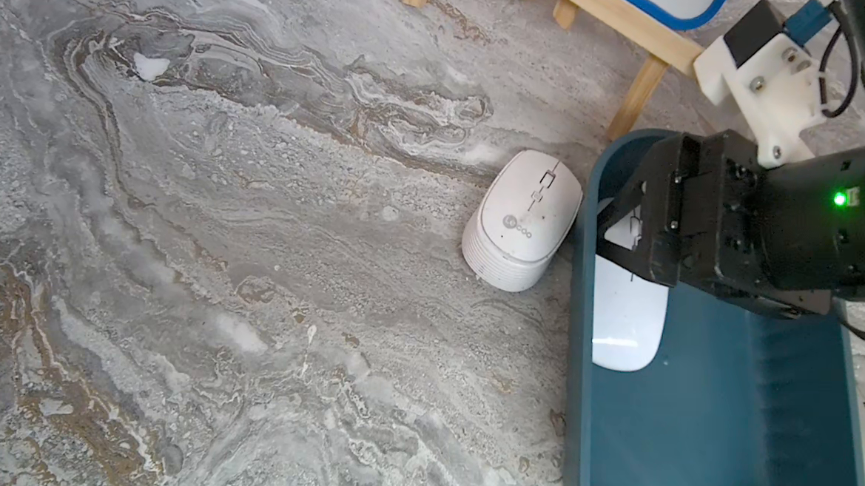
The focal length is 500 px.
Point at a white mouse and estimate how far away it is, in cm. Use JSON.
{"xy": [519, 226], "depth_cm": 30.6}
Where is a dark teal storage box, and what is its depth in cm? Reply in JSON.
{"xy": [715, 442], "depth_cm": 32.2}
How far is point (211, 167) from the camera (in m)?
0.310
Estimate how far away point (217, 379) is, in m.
0.280
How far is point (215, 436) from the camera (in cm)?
27.3
